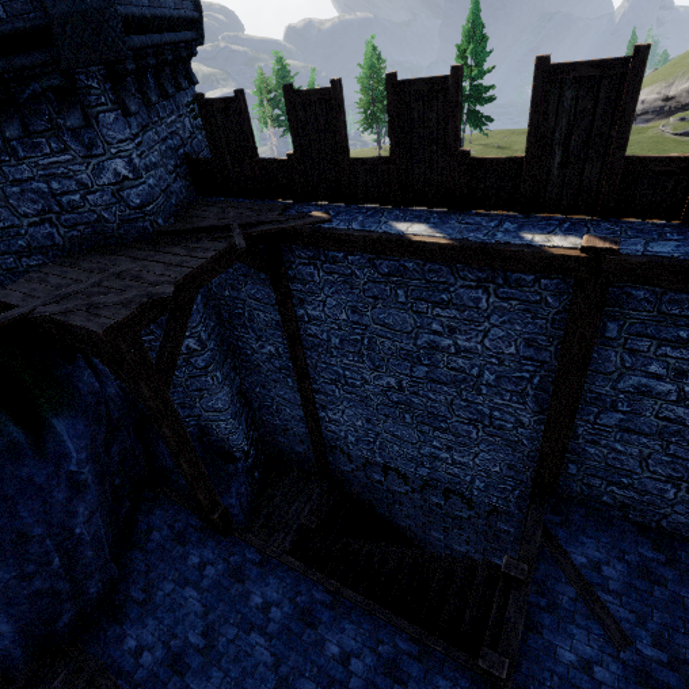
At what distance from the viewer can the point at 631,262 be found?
5334mm

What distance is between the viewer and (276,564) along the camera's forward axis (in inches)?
313

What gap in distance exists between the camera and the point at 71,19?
17.1 feet

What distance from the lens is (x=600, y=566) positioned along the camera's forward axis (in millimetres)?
7451

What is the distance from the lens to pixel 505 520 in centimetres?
968

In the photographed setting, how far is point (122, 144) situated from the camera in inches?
260

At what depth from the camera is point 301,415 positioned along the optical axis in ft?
36.6

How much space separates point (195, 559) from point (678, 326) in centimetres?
851

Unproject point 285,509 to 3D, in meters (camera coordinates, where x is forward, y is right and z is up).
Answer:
(11.84, -1.62, -4.41)

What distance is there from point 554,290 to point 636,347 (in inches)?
51.0

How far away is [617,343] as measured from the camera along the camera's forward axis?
20.2ft

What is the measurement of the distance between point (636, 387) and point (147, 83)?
9270mm

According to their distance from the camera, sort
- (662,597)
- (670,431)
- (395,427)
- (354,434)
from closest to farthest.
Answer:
1. (670,431)
2. (662,597)
3. (395,427)
4. (354,434)

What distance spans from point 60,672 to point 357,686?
476 centimetres

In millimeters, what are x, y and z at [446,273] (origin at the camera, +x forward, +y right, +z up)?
(6703, 1548, 1107)

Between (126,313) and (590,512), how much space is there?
8.38 meters

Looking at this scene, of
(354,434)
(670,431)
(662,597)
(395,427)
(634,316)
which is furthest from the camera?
(354,434)

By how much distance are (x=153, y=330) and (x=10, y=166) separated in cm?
369

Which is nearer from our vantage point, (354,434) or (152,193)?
(152,193)

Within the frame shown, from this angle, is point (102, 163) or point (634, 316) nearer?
point (634, 316)

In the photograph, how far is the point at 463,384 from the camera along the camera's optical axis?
7.91 metres

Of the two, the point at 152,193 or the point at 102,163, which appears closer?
the point at 102,163

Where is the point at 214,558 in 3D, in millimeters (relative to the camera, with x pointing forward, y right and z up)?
(8163, -2439, -3963)
